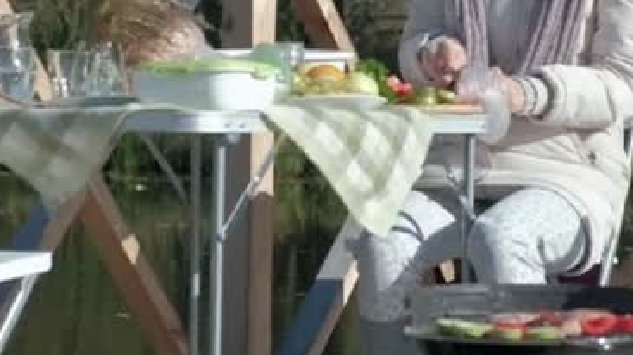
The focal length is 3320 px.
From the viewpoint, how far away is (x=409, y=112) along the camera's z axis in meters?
4.68

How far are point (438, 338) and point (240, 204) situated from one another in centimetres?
95

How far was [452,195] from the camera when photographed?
535cm

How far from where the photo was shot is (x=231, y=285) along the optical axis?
6.18m

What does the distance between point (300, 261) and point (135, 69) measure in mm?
8855

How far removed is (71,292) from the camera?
487 inches

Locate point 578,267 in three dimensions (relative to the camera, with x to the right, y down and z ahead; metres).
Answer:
(0.41, 0.14, 5.24)

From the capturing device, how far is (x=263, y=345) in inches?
242

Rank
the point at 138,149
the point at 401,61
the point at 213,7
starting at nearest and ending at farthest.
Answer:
the point at 401,61 → the point at 138,149 → the point at 213,7

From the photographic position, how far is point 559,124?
523 cm

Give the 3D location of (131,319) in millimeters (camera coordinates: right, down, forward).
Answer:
(-627, 483, 11294)

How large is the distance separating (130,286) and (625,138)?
0.94m

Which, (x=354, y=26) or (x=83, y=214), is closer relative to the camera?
(x=83, y=214)

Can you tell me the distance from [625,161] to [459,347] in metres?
1.25

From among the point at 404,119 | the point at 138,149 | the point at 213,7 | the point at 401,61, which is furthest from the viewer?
the point at 213,7

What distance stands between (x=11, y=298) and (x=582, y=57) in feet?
3.94

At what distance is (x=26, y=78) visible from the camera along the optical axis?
479 cm

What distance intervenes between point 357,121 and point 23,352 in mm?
5752

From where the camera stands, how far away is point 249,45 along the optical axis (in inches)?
239

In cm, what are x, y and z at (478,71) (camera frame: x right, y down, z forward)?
(25, -16, 513)

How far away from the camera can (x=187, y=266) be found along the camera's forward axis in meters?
13.2

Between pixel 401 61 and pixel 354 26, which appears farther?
pixel 354 26

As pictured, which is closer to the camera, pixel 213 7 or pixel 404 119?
pixel 404 119
